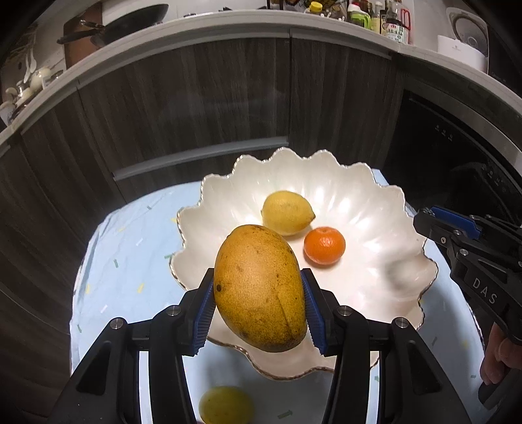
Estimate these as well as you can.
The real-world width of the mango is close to 46 mm.
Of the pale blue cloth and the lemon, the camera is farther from the pale blue cloth.
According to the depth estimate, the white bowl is 243 mm from the camera.
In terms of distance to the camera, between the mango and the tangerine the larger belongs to the tangerine.
